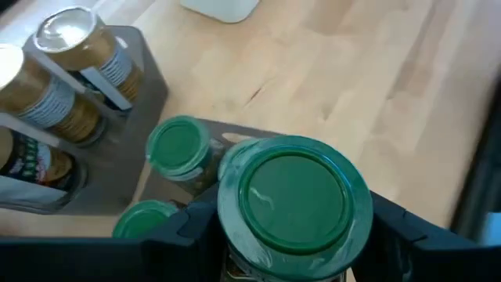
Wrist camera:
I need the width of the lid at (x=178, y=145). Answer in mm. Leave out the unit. 43
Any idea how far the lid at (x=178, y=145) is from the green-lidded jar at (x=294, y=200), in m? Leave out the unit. 0.115
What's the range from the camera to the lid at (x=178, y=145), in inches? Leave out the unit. 6.6
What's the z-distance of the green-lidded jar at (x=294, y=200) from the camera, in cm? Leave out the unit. 7.1
